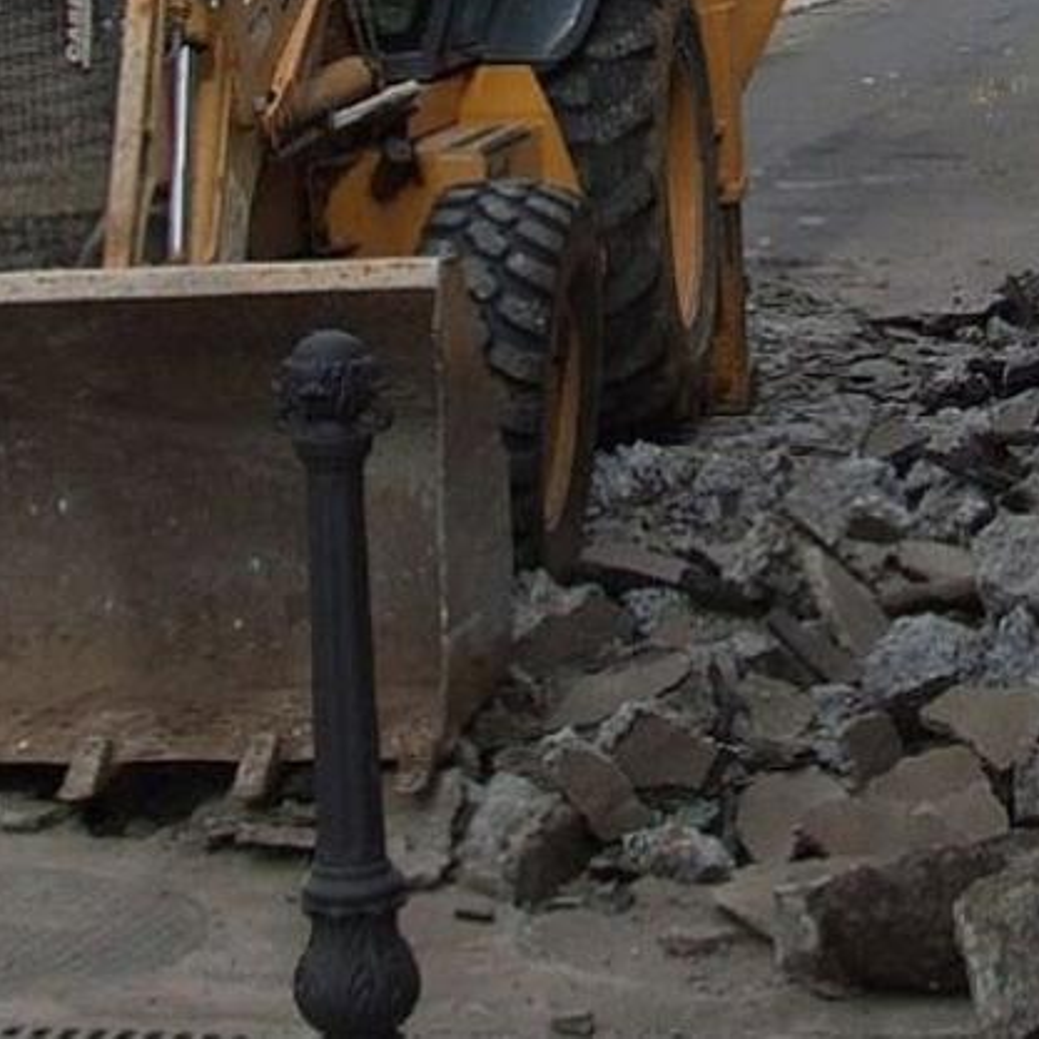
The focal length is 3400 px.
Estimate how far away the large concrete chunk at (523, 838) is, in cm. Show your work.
Edge pixels: (465, 824), (583, 869)
True size ≈ 21.9 cm
Size in the image = sqrt((583 - 465)^2 + (869 - 824)^2) = 126 px
Depth = focal length * true size / size in the image = 3400 * 21.9 / 126 = 591.0 cm
